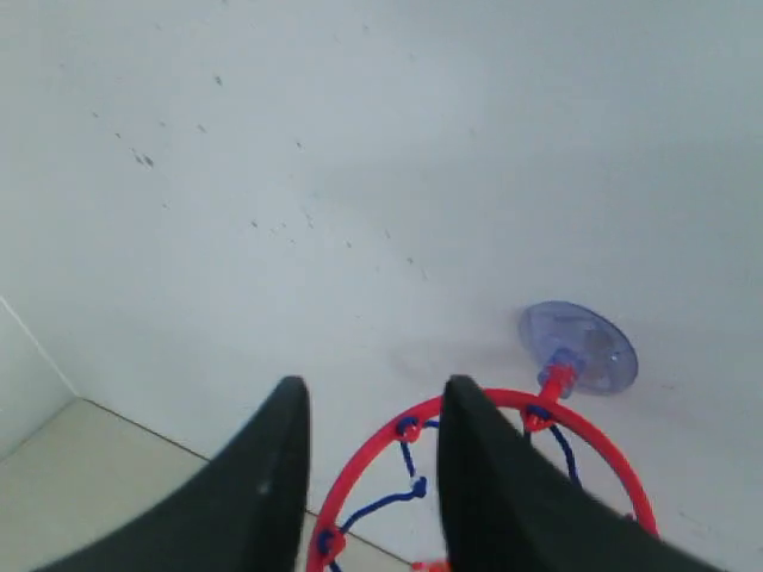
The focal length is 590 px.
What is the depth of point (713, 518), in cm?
21.6
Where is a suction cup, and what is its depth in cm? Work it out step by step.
Pixel: (578, 346)
Opposite edges: (519, 334), (636, 360)
Span in pixels = sqrt((636 - 519)**2 + (360 - 334)**2) = 120 px
Physical span ~ 4.0 cm
Distance = focal length * physical span / span in pixels = 590 * 4.0 / 120 = 19.7 cm
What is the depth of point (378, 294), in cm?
25.7
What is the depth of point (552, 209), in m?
0.18
